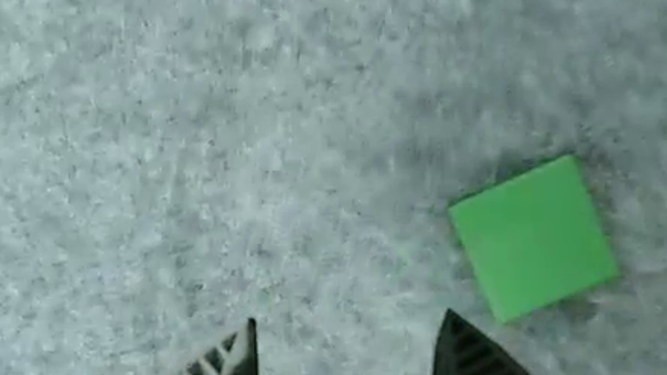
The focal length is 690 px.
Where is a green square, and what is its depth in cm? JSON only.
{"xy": [530, 235], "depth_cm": 18.6}
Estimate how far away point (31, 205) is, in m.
0.20
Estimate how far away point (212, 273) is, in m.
0.20
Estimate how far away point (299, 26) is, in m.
0.19
